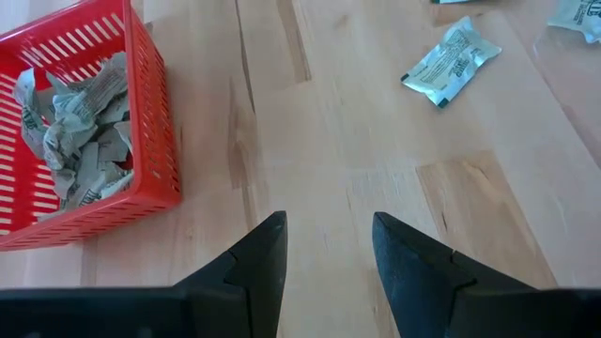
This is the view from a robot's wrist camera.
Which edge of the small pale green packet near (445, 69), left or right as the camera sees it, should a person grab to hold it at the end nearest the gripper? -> Left
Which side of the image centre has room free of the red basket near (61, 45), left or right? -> Right
